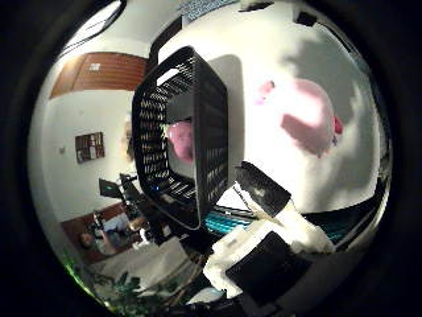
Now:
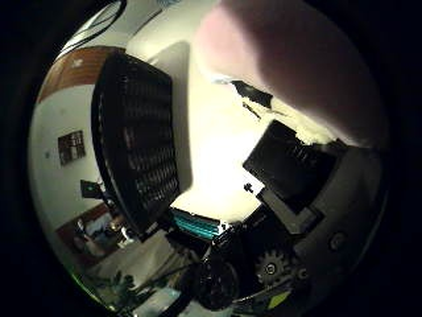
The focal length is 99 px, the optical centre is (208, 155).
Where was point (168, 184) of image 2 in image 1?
[222, 178]
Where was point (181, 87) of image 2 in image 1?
[236, 98]
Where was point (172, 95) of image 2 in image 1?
[227, 102]
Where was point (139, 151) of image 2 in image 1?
[212, 143]
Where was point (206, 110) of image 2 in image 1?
[260, 116]
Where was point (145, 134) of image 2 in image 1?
[216, 130]
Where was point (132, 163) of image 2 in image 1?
[208, 153]
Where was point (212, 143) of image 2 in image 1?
[265, 142]
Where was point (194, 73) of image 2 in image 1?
[248, 86]
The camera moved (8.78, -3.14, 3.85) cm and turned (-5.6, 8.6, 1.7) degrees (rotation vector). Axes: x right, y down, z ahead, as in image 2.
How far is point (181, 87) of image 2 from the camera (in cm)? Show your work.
Same point in image 1: (236, 98)
Lens distortion: too large to triangulate
Depth ≈ 17.4 cm
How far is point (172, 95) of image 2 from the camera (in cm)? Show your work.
Same point in image 1: (227, 102)
Lens distortion: too large to triangulate
Depth ≈ 18.4 cm
